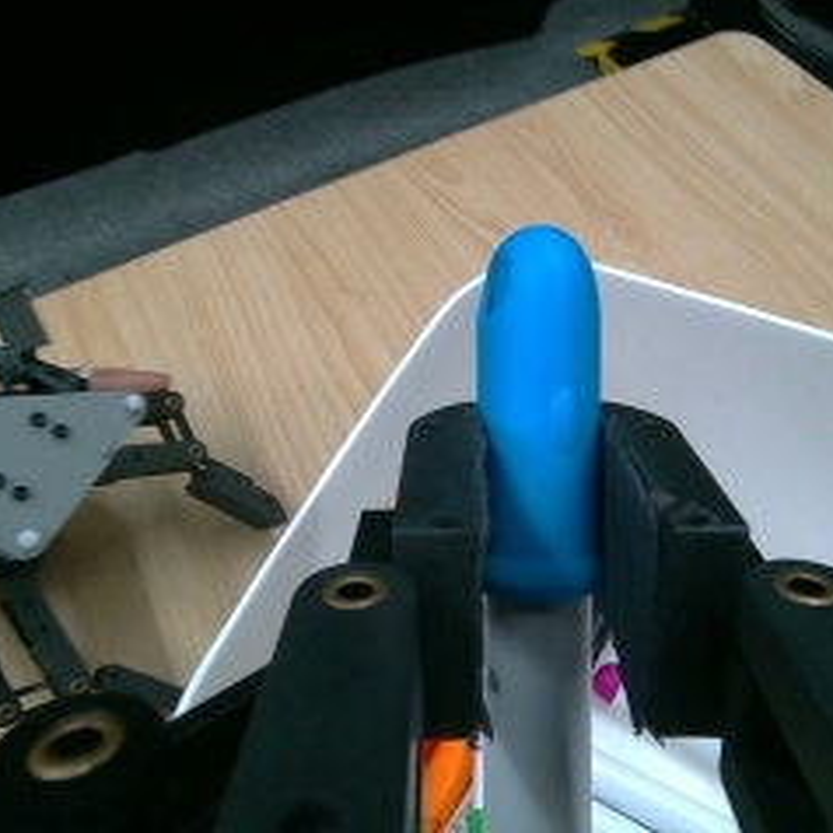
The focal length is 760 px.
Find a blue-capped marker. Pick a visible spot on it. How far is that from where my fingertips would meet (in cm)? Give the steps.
Where the fingertips would meet: at (534, 457), depth ≈ 11.2 cm
Blue-capped marker: at (540, 292), depth ≈ 9.6 cm
Forward = object depth - fingertip depth = 9.6 - 11.2 = -1.6 cm
Right of the fingertips ≈ 0.0 cm
Down from the fingertips ≈ -2.2 cm
Straight-line distance = sqrt(forward^2 + right^2 + down^2) = sqrt((-1.6)^2 + 0.0^2 + (-2.2)^2) = 2.7 cm
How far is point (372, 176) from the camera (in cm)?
45.8
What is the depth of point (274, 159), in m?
1.40
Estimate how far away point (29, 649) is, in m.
0.26
